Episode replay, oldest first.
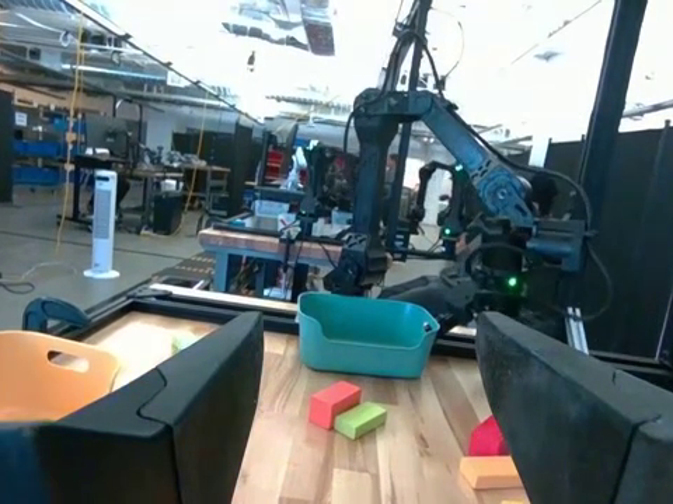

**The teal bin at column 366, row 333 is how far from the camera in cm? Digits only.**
74.1

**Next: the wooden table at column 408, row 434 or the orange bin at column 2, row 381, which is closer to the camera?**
orange bin

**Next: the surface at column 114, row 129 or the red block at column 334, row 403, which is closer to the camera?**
red block at column 334, row 403

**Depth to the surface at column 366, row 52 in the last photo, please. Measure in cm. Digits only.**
454.4

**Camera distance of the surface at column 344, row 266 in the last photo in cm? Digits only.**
76.7

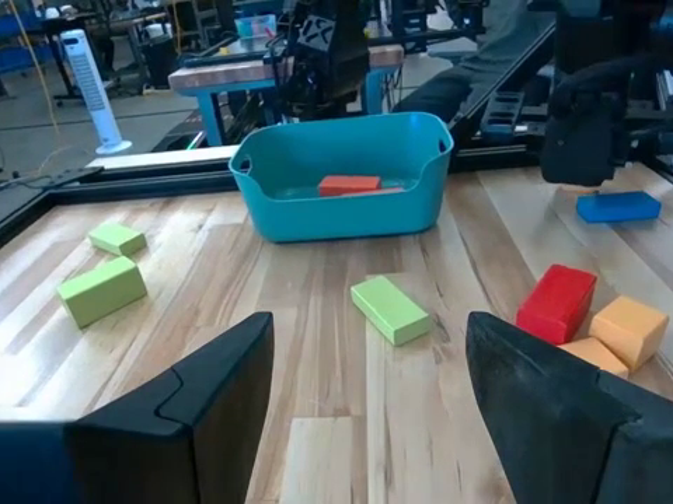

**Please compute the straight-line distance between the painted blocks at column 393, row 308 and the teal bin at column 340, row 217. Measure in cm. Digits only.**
12.3

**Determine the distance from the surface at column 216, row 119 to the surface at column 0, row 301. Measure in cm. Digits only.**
125.3

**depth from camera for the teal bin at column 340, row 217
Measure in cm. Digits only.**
41.3

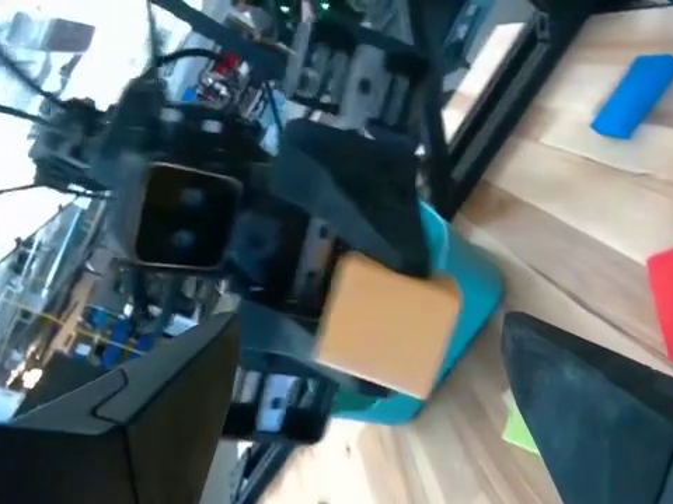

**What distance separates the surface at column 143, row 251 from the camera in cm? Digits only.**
17.9

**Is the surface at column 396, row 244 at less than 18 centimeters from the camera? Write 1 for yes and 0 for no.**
1

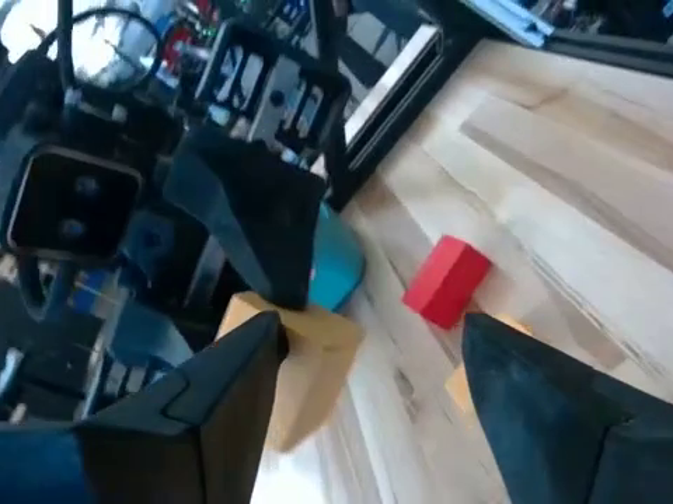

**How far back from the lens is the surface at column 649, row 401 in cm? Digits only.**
6.6

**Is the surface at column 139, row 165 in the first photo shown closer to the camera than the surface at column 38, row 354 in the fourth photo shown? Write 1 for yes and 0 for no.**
0

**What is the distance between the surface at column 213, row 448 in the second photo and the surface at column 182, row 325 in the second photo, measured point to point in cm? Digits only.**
30.4

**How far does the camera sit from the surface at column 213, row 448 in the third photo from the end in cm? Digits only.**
6.6

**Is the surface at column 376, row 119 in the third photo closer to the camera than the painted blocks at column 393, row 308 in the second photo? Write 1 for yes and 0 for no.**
1

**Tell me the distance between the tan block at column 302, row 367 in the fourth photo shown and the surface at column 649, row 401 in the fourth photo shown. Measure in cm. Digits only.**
7.3

